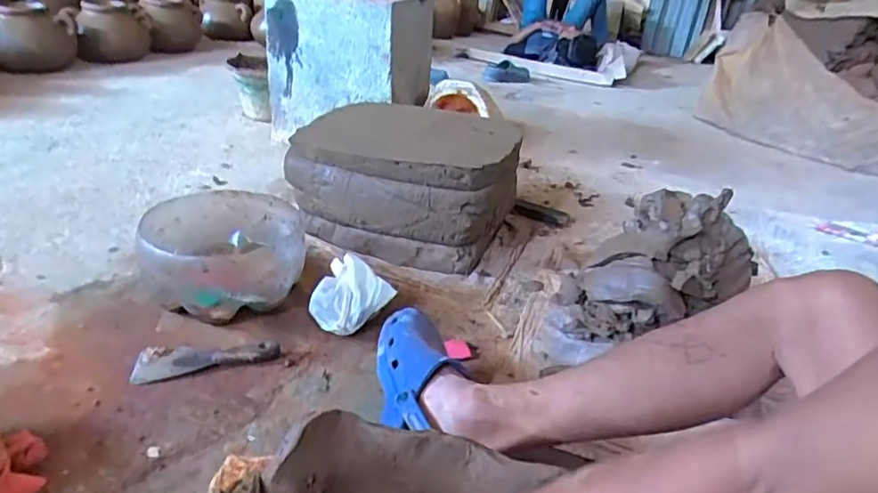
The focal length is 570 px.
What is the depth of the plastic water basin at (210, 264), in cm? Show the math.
Edges: (136, 253), (305, 253)
Real span ~ 27.7 cm
Span in the image = 305 - 136 = 169 px
Distance from the camera = focal length * real span / span in the image = 570 * 27.7 / 169 = 93.4 cm
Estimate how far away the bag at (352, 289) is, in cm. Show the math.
Edges: (372, 269), (320, 327)
Real span ~ 12.4 cm
Span in the image = sqrt((372 - 320)**2 + (327 - 269)**2) = 78 px
Distance from the camera = focal length * real span / span in the image = 570 * 12.4 / 78 = 90.6 cm
